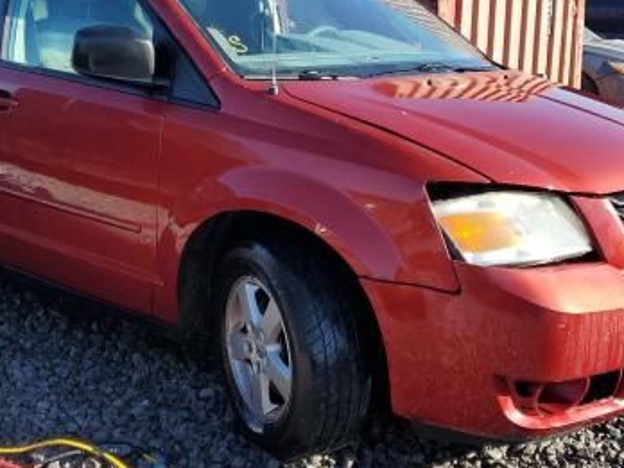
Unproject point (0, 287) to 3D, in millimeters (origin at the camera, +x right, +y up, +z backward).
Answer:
(-1526, -265, -4500)

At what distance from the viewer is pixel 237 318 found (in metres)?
3.11

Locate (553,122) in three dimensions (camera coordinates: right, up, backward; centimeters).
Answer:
(75, 35, -294)

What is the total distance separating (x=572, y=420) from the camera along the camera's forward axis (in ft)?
8.61

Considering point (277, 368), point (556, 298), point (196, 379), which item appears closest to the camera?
point (556, 298)

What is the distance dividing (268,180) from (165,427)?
39.6 inches

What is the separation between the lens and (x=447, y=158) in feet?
8.50

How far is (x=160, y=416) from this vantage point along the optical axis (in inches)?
130

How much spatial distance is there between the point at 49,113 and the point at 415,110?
144 cm

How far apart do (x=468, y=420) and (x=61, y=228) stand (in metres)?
1.74

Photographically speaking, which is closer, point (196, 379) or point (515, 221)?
point (515, 221)

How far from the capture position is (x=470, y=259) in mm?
2513

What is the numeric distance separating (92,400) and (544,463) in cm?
159

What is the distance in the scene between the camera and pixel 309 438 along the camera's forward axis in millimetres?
2840

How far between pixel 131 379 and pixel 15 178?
929 millimetres

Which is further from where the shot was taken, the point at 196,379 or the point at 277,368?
the point at 196,379

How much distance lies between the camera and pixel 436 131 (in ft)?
8.91

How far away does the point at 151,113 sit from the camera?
10.3ft

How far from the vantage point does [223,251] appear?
3148 millimetres

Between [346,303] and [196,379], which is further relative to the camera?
[196,379]

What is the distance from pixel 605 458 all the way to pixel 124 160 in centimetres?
188

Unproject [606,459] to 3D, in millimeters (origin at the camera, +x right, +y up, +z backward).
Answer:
(941, -721, -3096)

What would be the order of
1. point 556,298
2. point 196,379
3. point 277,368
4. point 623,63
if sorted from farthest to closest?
1. point 623,63
2. point 196,379
3. point 277,368
4. point 556,298
